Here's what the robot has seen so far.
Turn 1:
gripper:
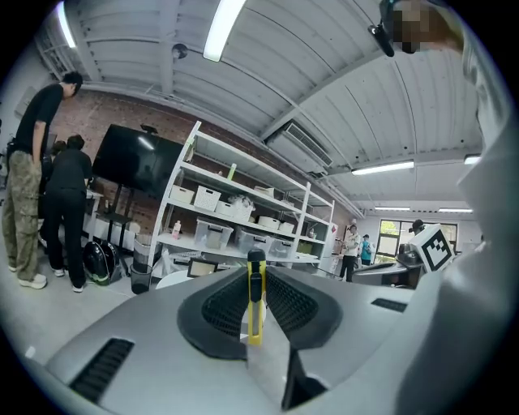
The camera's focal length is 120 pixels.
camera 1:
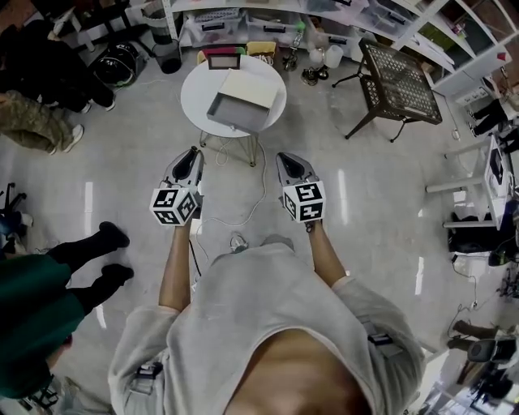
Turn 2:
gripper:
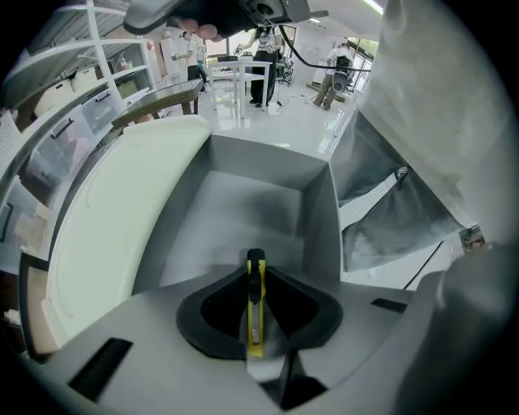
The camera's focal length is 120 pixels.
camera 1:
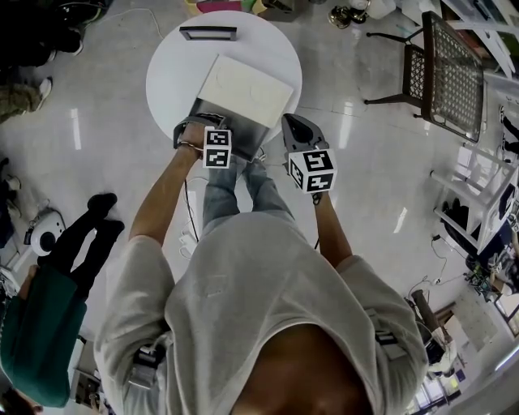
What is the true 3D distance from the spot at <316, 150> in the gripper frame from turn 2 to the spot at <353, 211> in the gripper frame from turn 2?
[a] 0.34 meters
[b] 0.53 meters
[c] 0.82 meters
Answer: c
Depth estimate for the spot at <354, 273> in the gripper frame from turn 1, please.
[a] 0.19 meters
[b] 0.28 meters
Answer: a
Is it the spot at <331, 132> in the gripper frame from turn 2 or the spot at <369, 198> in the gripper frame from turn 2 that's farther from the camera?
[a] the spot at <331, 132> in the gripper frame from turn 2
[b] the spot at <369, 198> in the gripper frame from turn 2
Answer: a
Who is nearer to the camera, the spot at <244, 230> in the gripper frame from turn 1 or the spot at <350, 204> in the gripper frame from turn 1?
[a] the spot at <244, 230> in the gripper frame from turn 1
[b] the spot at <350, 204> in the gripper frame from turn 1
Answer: a
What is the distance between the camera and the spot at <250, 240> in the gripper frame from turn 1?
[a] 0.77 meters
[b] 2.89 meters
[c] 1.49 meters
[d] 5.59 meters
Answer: c
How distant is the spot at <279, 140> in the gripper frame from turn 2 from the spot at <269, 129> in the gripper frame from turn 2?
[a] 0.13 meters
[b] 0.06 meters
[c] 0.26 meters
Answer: c
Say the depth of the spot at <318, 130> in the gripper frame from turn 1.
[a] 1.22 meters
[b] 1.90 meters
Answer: b
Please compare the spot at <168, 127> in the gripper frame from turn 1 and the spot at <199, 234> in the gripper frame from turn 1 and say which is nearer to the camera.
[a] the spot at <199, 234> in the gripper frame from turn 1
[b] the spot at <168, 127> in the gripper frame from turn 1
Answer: a
